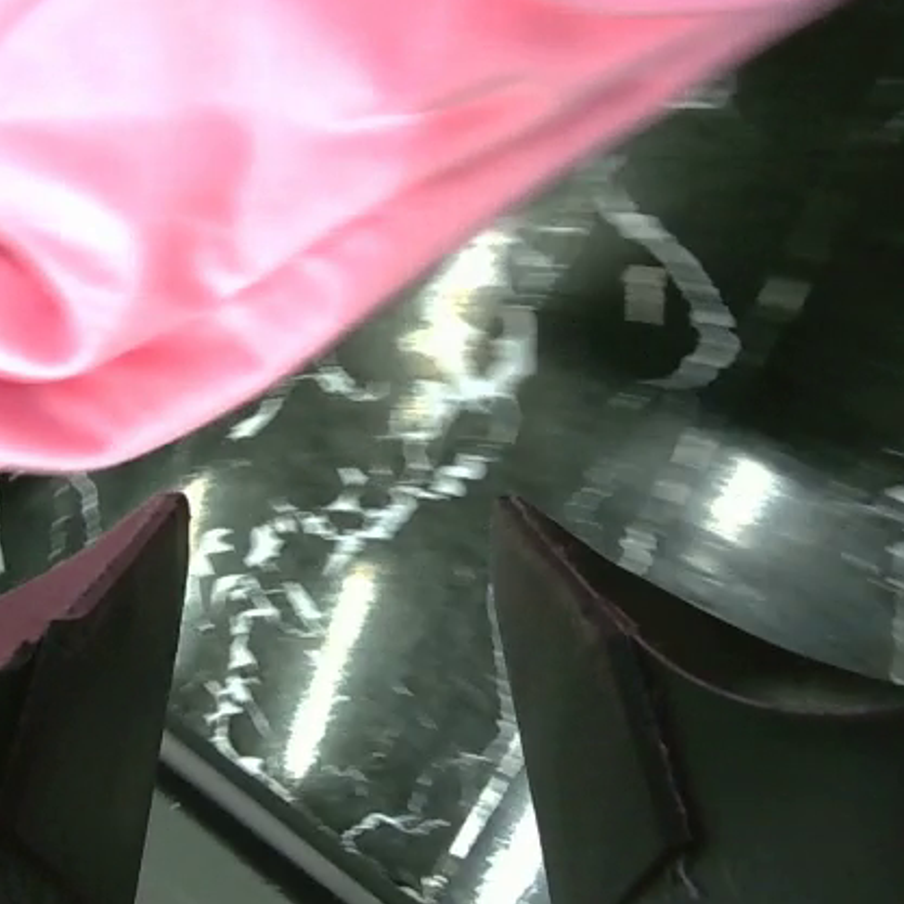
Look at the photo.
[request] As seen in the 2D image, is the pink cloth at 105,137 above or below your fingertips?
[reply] above
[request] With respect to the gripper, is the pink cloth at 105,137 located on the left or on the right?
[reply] left
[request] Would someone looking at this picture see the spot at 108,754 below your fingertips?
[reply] yes
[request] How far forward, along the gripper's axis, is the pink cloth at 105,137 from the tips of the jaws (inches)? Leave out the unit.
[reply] 3.5
